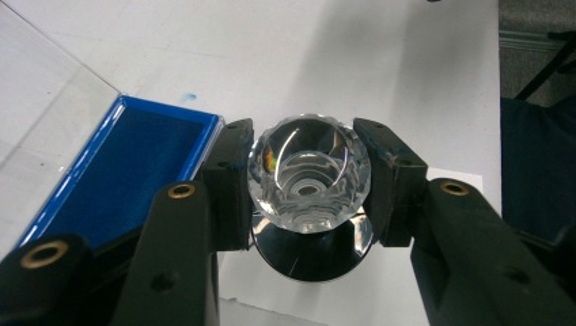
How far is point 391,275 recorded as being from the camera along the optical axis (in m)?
0.165

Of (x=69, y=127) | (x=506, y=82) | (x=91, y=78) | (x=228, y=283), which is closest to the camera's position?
(x=228, y=283)

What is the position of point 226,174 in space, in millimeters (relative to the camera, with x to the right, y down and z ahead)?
(-17, 3, 79)

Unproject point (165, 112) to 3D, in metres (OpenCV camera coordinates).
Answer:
(-0.089, -0.037, 0.212)

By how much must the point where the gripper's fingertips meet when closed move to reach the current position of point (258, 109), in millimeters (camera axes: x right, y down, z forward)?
(-27, -36, 116)

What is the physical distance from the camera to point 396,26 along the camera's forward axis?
0.249 metres

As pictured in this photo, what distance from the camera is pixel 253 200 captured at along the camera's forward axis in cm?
9.0

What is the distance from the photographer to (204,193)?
7.7cm

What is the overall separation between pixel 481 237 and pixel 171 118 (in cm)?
19.9

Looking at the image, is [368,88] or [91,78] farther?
[91,78]

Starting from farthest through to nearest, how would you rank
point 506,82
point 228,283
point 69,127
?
1. point 506,82
2. point 69,127
3. point 228,283

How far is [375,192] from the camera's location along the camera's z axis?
0.298 feet

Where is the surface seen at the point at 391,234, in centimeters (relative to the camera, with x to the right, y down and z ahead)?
(3.0, 2.1, 8.6)

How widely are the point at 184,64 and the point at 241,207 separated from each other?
209mm

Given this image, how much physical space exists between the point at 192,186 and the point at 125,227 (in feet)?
0.407

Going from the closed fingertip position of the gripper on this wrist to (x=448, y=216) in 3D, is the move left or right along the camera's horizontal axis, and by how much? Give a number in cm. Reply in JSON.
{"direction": "right", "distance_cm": 3.2}

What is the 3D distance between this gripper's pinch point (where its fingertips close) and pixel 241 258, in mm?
97

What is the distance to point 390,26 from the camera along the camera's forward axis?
249 millimetres

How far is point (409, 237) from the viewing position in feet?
0.286

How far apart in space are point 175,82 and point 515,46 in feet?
3.743

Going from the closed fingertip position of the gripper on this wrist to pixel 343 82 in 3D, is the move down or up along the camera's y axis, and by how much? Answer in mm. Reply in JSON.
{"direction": "up", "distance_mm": 58}

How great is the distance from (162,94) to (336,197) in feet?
0.661

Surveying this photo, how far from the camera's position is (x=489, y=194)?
179 mm

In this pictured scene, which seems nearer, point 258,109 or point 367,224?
point 367,224

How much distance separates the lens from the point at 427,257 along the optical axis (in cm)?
7.6

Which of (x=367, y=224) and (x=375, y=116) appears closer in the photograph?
(x=367, y=224)

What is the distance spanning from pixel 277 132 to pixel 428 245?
0.053 meters
